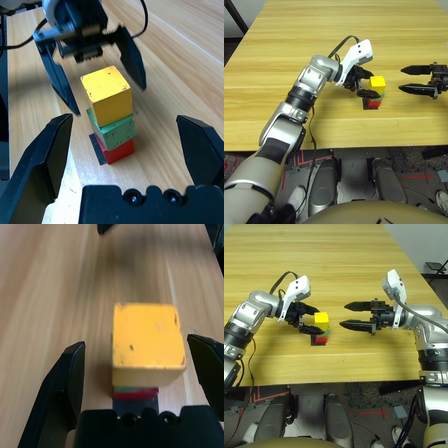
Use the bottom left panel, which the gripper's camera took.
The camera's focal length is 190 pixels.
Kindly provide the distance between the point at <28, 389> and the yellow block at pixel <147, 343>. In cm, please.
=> 14.5 centimeters
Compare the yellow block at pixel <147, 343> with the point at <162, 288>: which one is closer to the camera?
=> the yellow block at pixel <147, 343>
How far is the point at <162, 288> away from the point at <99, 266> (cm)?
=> 10.4 centimeters
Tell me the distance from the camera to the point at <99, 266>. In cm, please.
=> 28.6 centimeters
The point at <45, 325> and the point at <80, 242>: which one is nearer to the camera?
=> the point at <45, 325>
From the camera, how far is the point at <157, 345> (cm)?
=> 11.1 centimeters
